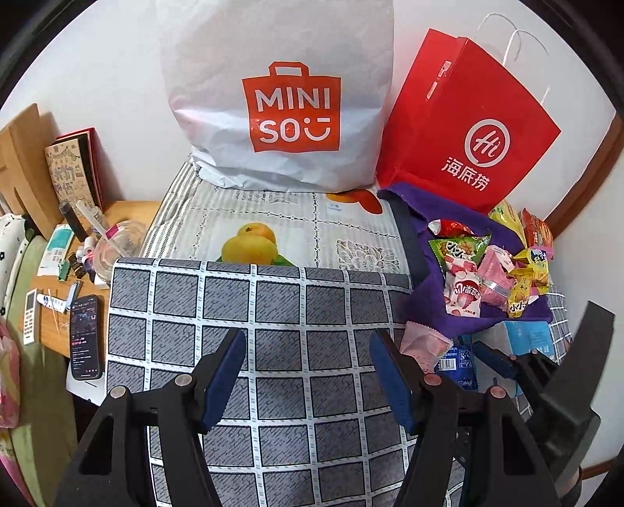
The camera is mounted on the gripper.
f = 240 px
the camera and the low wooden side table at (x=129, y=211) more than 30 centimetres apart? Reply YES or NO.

YES

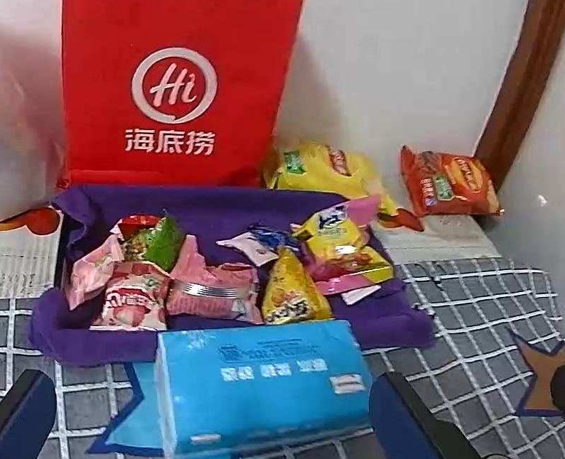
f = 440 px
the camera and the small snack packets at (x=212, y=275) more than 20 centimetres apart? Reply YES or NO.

YES

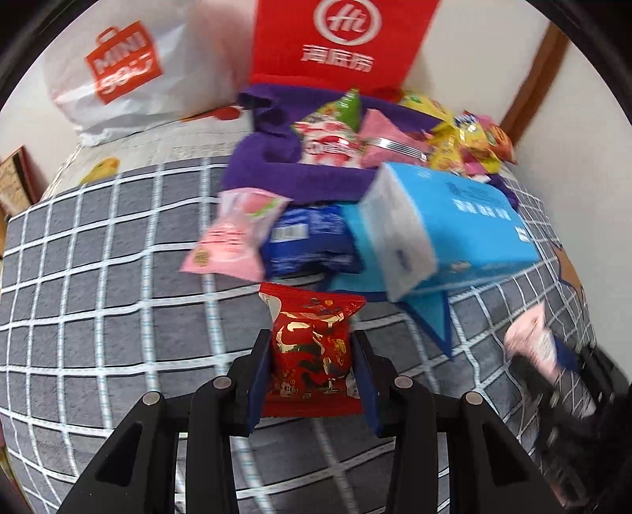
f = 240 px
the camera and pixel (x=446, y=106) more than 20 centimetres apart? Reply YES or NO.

YES

